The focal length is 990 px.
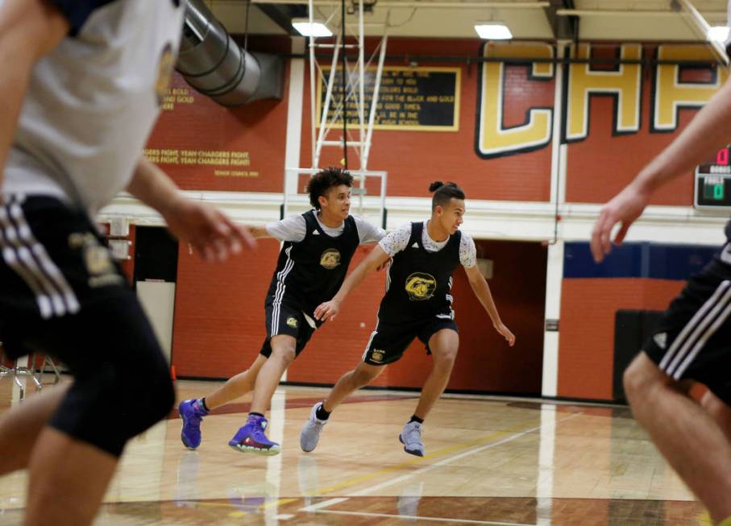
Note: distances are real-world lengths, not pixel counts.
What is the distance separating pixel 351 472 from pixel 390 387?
1034 centimetres

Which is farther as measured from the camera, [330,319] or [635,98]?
[635,98]

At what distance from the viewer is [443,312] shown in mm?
6750

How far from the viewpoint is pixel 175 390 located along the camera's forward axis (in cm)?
177

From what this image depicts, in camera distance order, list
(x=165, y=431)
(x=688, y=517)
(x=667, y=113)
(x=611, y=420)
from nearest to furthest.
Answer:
(x=688, y=517) → (x=165, y=431) → (x=611, y=420) → (x=667, y=113)

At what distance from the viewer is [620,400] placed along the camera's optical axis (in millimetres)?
15148

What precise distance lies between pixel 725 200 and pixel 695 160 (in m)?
13.5

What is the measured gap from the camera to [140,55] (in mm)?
1731

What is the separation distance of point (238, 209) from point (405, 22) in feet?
13.1

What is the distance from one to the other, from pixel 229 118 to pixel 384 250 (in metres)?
10.2

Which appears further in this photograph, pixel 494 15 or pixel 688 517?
pixel 494 15

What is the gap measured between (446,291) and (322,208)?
1074mm

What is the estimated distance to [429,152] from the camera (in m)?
15.7

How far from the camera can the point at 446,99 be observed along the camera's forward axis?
15742mm

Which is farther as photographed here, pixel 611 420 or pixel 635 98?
pixel 635 98

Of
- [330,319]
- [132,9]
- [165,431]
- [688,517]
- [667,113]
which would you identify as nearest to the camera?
[132,9]

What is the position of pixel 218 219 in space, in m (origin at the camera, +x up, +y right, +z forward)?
(0.09, -0.30, 2.07)

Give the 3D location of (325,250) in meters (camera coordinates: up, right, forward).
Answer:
(0.08, -0.26, 6.36)

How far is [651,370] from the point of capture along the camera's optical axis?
206 centimetres

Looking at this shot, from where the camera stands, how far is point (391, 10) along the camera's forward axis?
15633mm

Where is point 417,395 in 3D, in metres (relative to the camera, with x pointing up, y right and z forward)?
(-2.05, 0.81, 15.46)

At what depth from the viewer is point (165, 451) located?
6.12 meters

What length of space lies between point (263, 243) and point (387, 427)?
6.99 metres
